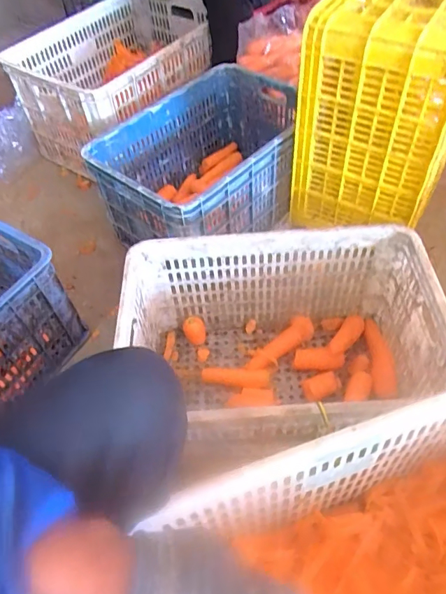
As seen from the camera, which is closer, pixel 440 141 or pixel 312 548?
pixel 312 548

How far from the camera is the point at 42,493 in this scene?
34.3 centimetres

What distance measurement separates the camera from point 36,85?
1.307 meters

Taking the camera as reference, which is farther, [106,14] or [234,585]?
[106,14]

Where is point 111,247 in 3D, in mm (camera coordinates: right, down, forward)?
(-319, -141, 1309)

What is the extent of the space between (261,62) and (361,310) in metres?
0.817

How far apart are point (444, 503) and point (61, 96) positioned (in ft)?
4.218

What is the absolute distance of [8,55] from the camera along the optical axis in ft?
4.369

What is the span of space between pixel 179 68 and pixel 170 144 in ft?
0.892

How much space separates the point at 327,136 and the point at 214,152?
47.1 cm

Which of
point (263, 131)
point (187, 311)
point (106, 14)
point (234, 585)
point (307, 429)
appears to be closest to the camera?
point (234, 585)

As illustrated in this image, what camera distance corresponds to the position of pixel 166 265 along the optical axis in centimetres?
88.9

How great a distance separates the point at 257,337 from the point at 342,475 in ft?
1.397

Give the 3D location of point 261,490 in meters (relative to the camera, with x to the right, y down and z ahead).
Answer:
(0.047, 0.241, 0.569)

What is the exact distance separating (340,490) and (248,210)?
2.268 feet

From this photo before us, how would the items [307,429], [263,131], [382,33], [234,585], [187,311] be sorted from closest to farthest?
[234,585] → [307,429] → [382,33] → [187,311] → [263,131]

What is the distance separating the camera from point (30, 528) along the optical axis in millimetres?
321

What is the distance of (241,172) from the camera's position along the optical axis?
39.56 inches

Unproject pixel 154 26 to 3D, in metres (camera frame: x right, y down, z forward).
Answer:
(-0.253, -1.004, 1.694)

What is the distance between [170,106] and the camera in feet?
3.978

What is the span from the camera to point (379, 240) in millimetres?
855

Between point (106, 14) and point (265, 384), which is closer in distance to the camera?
point (265, 384)

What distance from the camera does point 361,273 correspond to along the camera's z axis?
3.053ft
